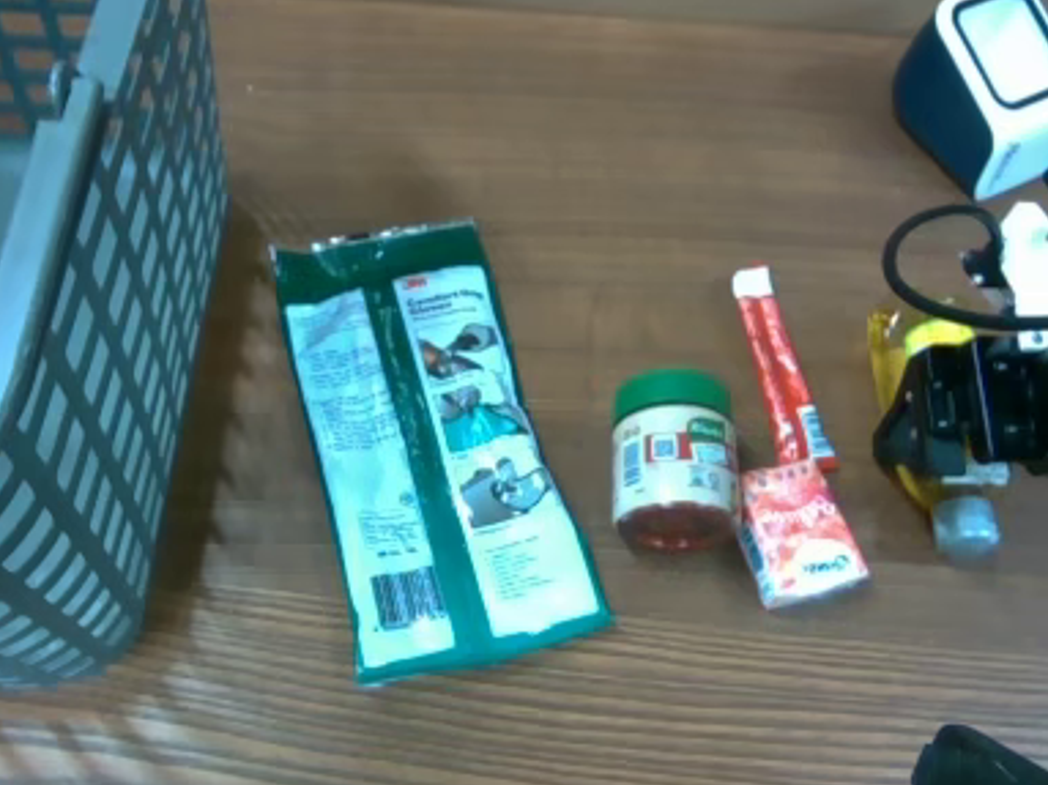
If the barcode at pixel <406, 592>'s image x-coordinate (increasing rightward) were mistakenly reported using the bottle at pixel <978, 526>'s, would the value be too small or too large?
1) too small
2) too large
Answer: 2)
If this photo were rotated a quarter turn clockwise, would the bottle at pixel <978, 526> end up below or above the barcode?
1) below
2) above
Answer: 1)
